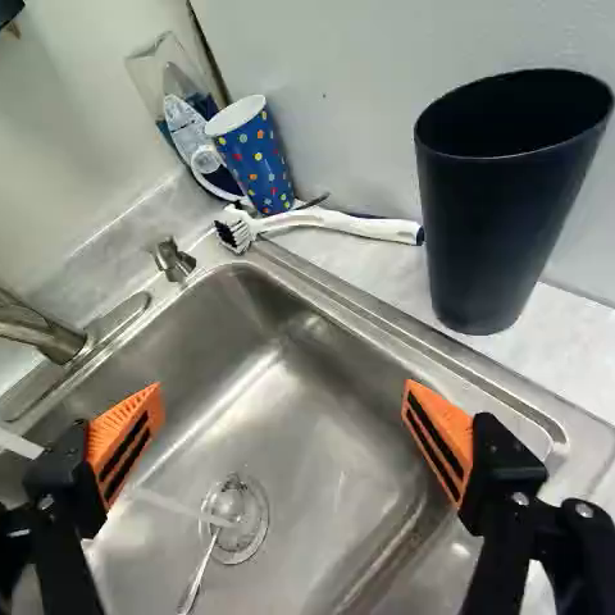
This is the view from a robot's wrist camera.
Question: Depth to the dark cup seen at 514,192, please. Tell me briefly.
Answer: Depth: 14.8 centimetres.

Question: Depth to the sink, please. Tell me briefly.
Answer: Depth: 51.4 centimetres.

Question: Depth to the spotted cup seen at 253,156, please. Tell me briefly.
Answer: Depth: 39.5 centimetres.

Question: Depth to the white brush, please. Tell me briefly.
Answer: Depth: 38.8 centimetres.

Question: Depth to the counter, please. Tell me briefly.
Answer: Depth: 21.7 centimetres.

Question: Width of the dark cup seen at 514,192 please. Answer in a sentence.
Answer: I'd say 9.2 centimetres.

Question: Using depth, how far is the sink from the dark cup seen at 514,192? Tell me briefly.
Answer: 41.0 centimetres or so.

